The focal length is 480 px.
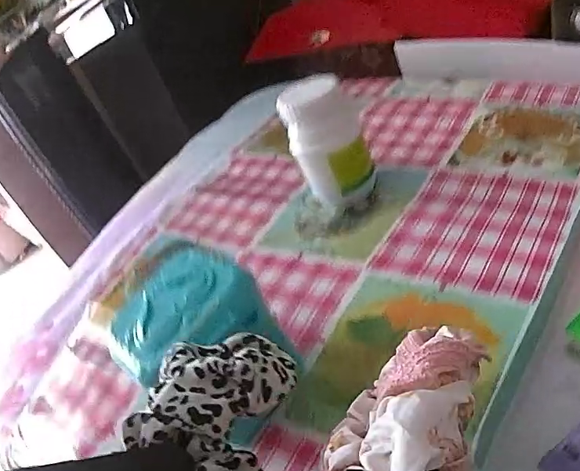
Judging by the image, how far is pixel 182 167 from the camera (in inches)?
23.55

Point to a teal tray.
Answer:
[534, 306]

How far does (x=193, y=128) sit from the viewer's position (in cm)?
87.9

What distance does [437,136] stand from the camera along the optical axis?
43.3 cm

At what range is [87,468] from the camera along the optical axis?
4.66 inches

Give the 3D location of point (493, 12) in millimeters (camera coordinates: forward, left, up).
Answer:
(490, -216, 276)

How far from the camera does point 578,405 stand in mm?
191

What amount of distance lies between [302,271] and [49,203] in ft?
2.337

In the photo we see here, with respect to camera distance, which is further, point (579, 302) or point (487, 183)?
point (487, 183)

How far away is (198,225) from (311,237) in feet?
0.436

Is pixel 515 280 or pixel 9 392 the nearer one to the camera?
pixel 515 280

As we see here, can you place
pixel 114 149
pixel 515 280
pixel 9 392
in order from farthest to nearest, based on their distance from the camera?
pixel 114 149 > pixel 9 392 > pixel 515 280

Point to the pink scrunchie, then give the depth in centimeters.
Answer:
(417,407), 11.2 centimeters

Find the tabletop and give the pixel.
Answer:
(495, 212)

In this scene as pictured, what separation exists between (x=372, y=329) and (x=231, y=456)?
0.518 ft

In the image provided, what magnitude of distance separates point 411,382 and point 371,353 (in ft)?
0.512

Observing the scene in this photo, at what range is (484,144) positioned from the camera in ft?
1.298

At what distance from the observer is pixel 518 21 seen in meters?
0.474

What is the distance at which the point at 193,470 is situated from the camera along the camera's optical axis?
0.477ft

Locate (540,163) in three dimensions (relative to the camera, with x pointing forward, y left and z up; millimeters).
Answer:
(350, -196, 67)
